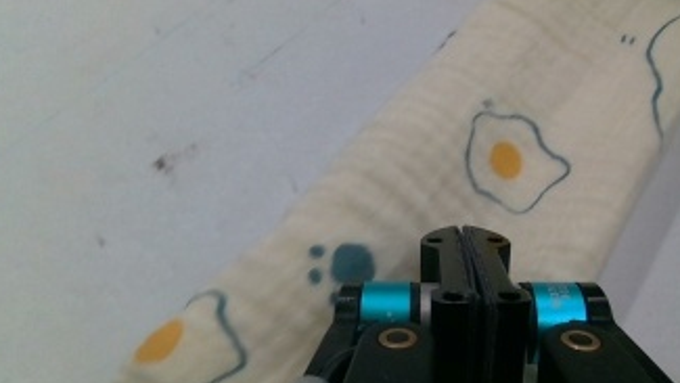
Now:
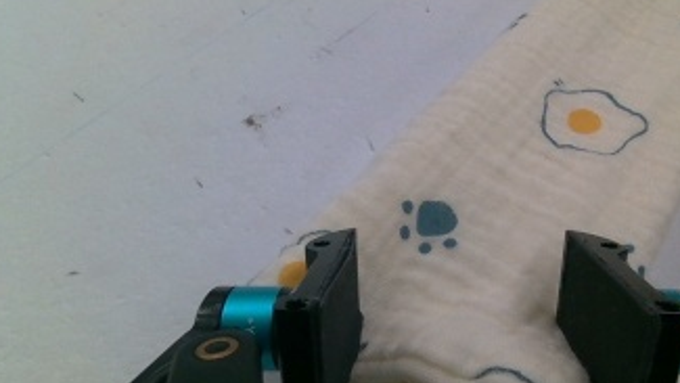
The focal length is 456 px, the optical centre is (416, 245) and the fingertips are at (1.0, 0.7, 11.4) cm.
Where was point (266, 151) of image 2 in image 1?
[177, 199]
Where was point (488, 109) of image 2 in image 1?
[408, 139]
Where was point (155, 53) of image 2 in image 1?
[56, 84]
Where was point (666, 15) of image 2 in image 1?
[608, 25]
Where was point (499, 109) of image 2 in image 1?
[421, 137]
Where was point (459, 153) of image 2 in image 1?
[378, 193]
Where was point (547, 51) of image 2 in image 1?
[475, 68]
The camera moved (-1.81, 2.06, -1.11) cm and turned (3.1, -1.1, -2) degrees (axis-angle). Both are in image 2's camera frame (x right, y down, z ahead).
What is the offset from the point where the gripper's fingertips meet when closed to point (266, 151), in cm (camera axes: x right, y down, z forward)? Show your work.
In image 1: (177, 199)
Lens distortion: small
With the camera's turn undone = (177, 199) rotated by (-3.1, 1.1, 2) degrees = (190, 216)
Shift in x = 190 - 266 = -76 px
Pixels from centre = 190 - 416 = -226 px
Depth = (focal length · move right - pixels from centre · move ahead) / shift = (456 · (-1.81) - (-226) · (-1.11)) / (-76) = (-825.36 - 250.86) / (-76) = -1076.22 / (-76) = 14.2 cm
Right of the camera = (x - centre x) · depth / focal length = (266 - 416) · 14.2 / 456 = -4.7 cm
Down from the camera = (y - centre y) · depth / focal length = (151 - 245) · 14.2 / 456 = -2.9 cm
Offset = (right, down, depth) - fingertips = (-4.7, -2.9, 14.2) - (1.0, 0.7, 11.4) = (-5.7, -3.6, 2.8) cm
Would the fingertips close on that exact spot? no
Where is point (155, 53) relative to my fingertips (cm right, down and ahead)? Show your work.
In image 1: (56, 84)
Lens distortion: small
With the camera's turn undone = (56, 84) rotated by (-3.1, 1.1, 2) degrees = (81, 102)
Shift in x = 81 - 155 = -74 px
Pixels from centre = 81 - 416 = -335 px
Depth = (focal length · move right - pixels from centre · move ahead) / shift = (456 · (-1.81) - (-335) · (-1.11)) / (-74) = (-825.36 - 371.85) / (-74) = -1197.21 / (-74) = 16.2 cm
Right of the camera ≈ -9.4 cm
Down from the camera ≈ -6.9 cm
Offset = (right, down, depth) - fingertips = (-9.4, -6.9, 16.2) - (1.0, 0.7, 11.4) = (-10.4, -7.6, 4.8) cm
Would the fingertips close on that exact spot? no
